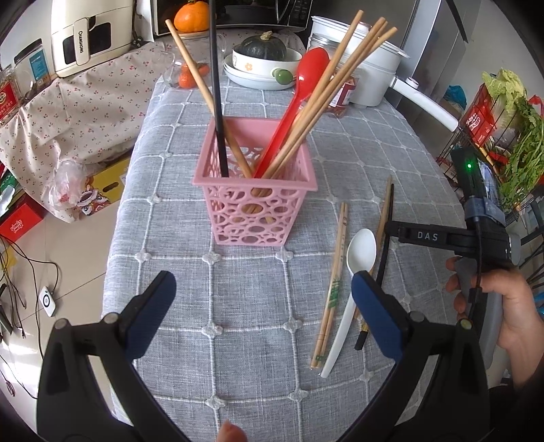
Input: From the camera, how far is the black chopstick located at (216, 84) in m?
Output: The black chopstick located at (216, 84) sits about 0.132 m away.
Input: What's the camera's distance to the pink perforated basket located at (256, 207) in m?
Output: Somewhere near 0.153 m.
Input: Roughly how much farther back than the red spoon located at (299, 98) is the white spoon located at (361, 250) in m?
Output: The white spoon located at (361, 250) is 0.067 m farther back.
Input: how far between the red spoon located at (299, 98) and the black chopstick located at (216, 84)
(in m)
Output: It's about 0.064 m.
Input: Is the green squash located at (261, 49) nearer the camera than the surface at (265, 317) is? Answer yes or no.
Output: No
